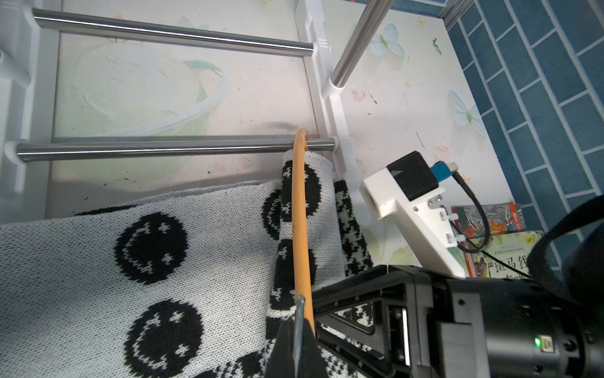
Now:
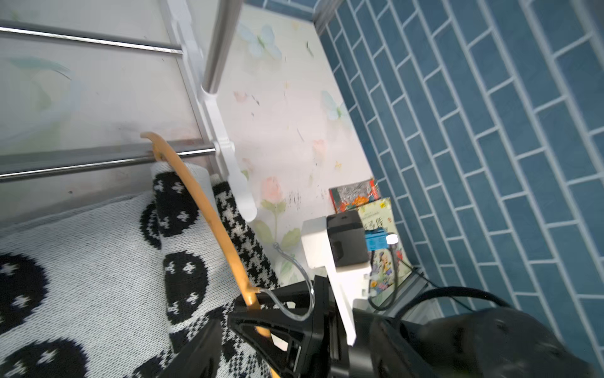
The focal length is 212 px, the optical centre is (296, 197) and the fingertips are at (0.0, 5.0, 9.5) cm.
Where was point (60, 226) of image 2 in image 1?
[202, 199]
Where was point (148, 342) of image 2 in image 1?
[253, 334]
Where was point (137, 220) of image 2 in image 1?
[260, 206]
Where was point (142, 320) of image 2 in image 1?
[251, 308]
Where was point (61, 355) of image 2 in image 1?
[186, 319]
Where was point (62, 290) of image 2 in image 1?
[196, 257]
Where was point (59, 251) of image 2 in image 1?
[199, 221]
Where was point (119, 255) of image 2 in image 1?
[241, 237]
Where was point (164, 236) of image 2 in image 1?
[283, 220]
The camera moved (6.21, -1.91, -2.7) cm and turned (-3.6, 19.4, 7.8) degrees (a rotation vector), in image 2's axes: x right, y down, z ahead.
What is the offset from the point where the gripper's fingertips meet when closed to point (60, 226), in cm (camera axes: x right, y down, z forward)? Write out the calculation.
In image 1: (202, 199)
Lens distortion: small
With the camera's turn undone = (202, 199) rotated by (3.6, -19.4, -7.8) degrees = (97, 206)
Parallax in x = 97 - 60 = 37 px
Pixels from centre = 97 - 296 = -199 px
Depth = (focal length * move right - pixels from centre * move ahead) / parallax = (212 * 6.21 - (-199) * (-2.7)) / 37 = (1316.52 - 537.3) / 37 = 779.22 / 37 = 21.1 cm
Right of the camera ~ -23.7 cm
Down from the camera ~ 2.7 cm
Offset = (right, down, depth) - fingertips = (-23.7, 2.7, 21.1) - (0.0, 5.0, 9.5) = (-23.7, -2.3, 11.6) cm
Between the fingers? no
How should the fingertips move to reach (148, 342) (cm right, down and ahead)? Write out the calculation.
In image 1: (253, 334)
Lens distortion: small
With the camera's turn undone = (253, 334) rotated by (3.6, -19.4, -7.8) degrees = (194, 341)
Parallax in x = 194 - 148 = 46 px
Pixels from centre = 194 - 296 = -102 px
Depth = (focal length * move right - pixels from centre * move ahead) / parallax = (212 * 6.21 - (-102) * (-2.7)) / 46 = (1316.52 - 275.4) / 46 = 1041.12 / 46 = 22.6 cm
Right of the camera ~ -15.9 cm
Down from the camera ~ 14.5 cm
Offset = (right, down, depth) - fingertips = (-15.9, 14.5, 22.6) - (0.0, 5.0, 9.5) = (-15.9, 9.5, 13.1) cm
Between the fingers? no
